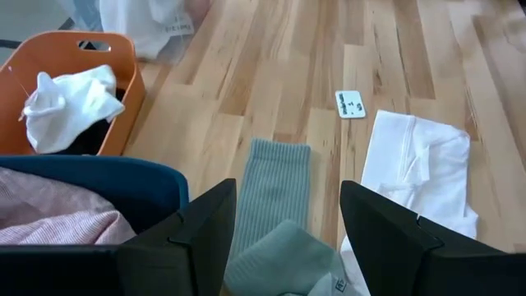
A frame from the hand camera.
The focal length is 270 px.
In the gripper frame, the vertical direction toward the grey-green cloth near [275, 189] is down.
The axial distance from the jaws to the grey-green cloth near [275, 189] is 17.9 cm.
